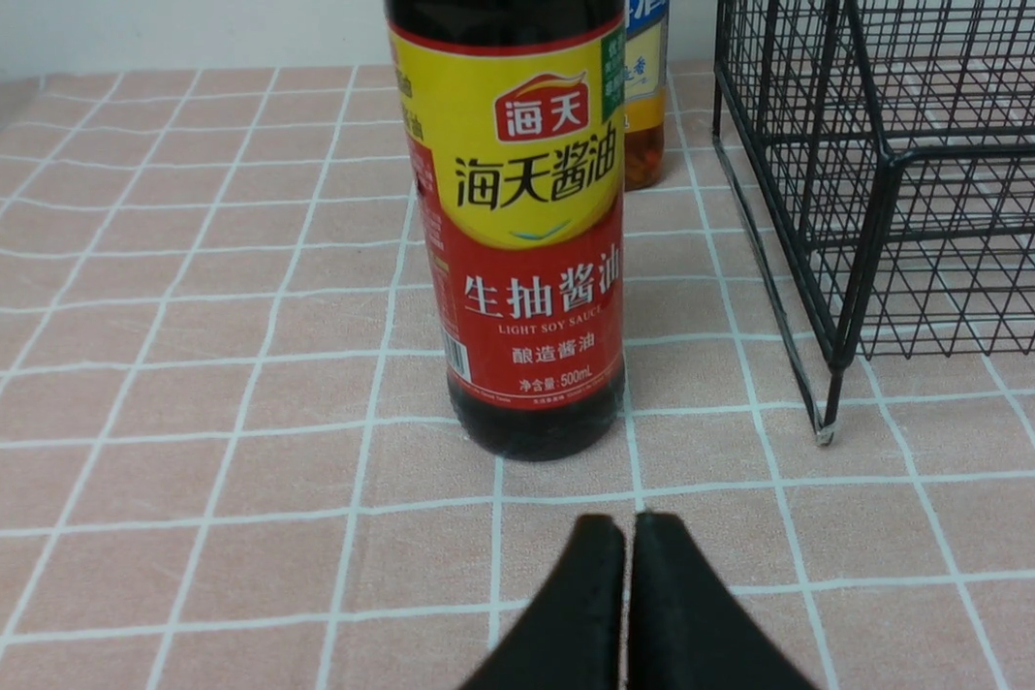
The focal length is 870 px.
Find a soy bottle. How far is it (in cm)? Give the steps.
Location: (523, 224)
Edges: (423, 230), (621, 230)
Apparent span = 621 − 423 = 198 px
Real span ≈ 5.6 cm
Depth = focal length × real span / apparent span = 870 × 5.6 / 198 = 24.6 cm
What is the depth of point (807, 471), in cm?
30.7
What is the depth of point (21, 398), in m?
0.334
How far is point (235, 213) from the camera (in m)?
0.431
